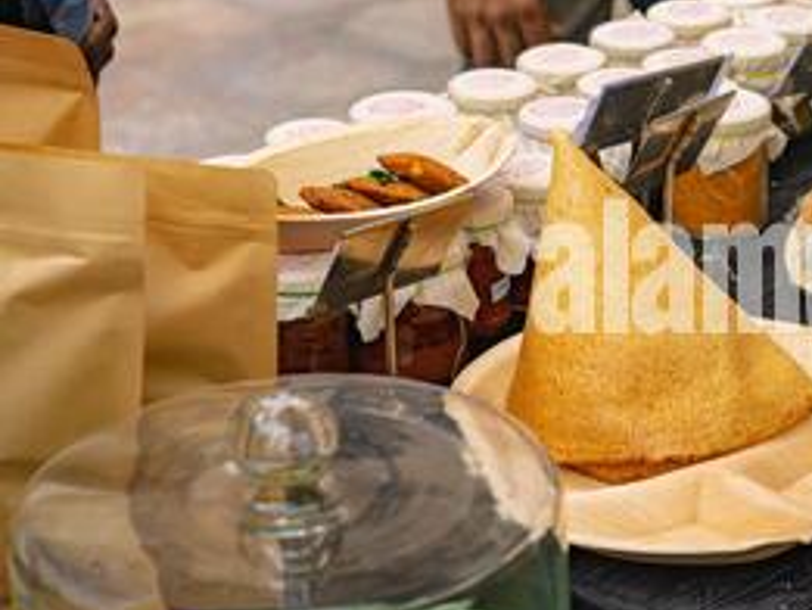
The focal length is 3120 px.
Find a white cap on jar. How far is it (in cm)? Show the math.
Position in the image: (399, 107)
Edges: (350, 110), (452, 104)
Size in the image = √((452 - 350)² + (110 - 104)²) = 102 px
Actual size ≈ 6.5 cm
Depth = focal length · actual size / size in the image = 3120 · 6.5 / 102 = 198.8 cm
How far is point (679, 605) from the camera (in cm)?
165.5
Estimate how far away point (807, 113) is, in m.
2.167
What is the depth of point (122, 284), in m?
1.567
